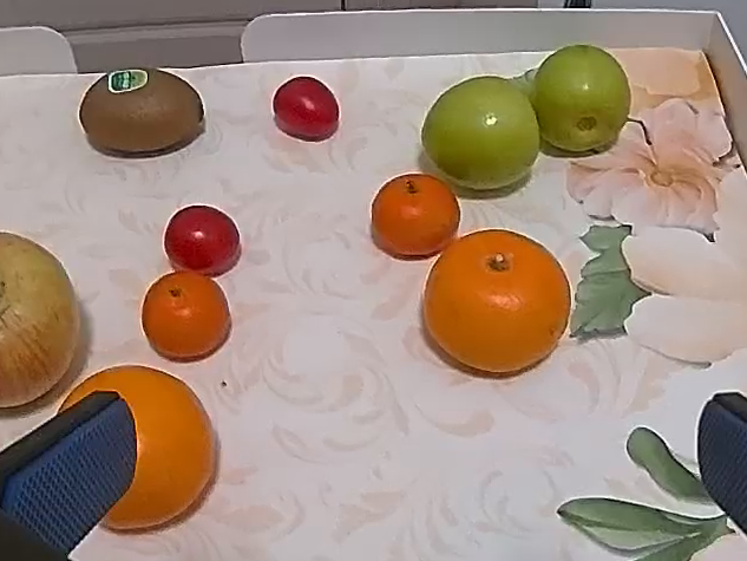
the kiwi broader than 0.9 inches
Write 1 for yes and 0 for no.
1

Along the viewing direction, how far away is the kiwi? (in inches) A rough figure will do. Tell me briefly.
Relative to the camera, the kiwi sits at a depth of 17 inches.

